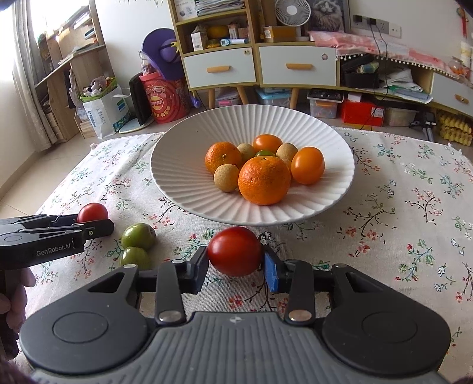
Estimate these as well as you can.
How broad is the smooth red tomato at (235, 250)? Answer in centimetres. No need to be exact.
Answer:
The smooth red tomato at (235, 250) is approximately 3cm in width.
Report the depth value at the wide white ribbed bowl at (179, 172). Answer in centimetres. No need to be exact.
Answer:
The range from the camera to the wide white ribbed bowl at (179, 172) is 21cm.
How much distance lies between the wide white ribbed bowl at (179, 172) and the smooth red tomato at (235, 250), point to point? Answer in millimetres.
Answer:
From the wide white ribbed bowl at (179, 172) to the smooth red tomato at (235, 250) it is 113mm.
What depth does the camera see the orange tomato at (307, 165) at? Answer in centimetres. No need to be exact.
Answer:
The camera is separated from the orange tomato at (307, 165) by 18cm.
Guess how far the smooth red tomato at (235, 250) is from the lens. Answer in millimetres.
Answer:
Relative to the camera, the smooth red tomato at (235, 250) sits at a depth of 126mm.
